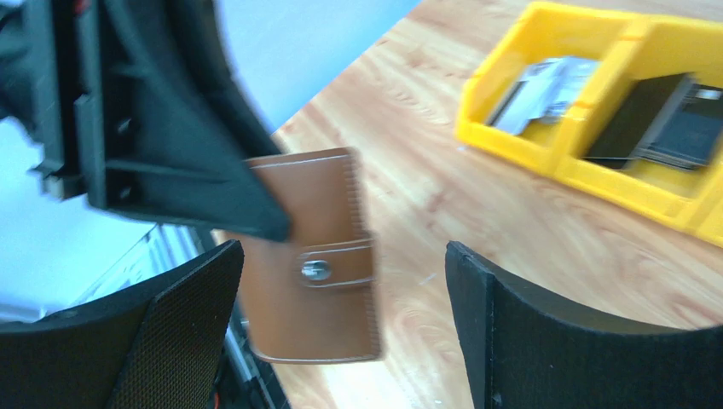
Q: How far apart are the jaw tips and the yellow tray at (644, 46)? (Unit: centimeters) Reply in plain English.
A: Looks like 40.4 centimetres.
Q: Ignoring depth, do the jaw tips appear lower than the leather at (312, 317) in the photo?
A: No.
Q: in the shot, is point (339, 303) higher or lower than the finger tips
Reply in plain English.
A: Point (339, 303) is lower in the shot.
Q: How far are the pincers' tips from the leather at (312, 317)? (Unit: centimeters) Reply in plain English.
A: About 4.7 centimetres straight-line.
